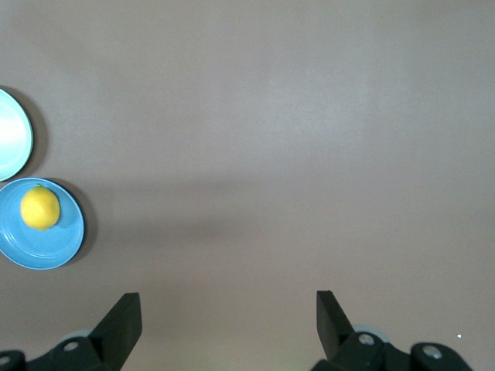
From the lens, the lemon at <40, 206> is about 57.7 centimeters away.
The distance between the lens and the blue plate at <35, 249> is 64.9 centimeters.
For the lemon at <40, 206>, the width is 7.2 centimeters.
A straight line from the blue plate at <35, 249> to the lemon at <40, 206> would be 13.8 centimeters long.
